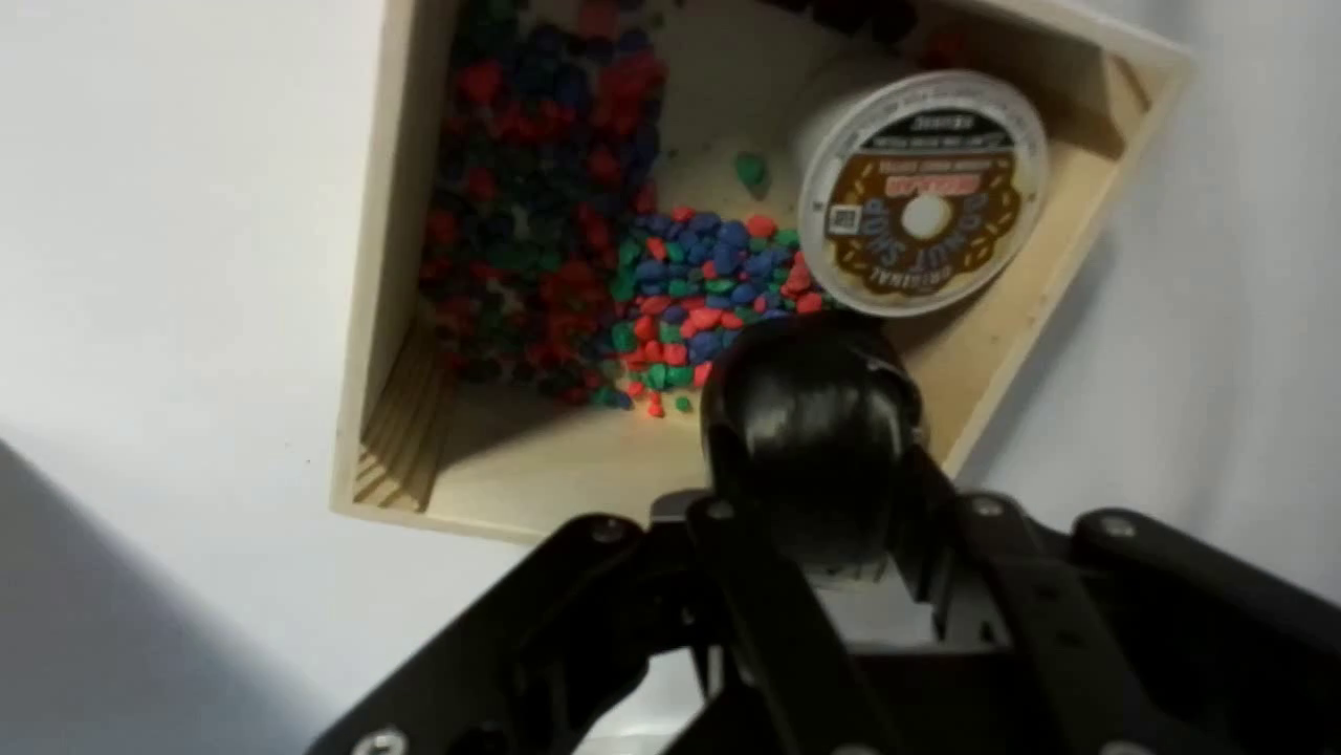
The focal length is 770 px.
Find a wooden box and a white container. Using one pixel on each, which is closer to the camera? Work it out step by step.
Wooden box: pixel (473, 459), depth ≈ 19.2 cm
White container: pixel (919, 150), depth ≈ 14.6 cm
Compare the depths: 14.6 < 19.2
Closer: white container
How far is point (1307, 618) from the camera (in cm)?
9.8
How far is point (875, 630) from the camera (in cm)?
28.8
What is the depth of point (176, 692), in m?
0.274
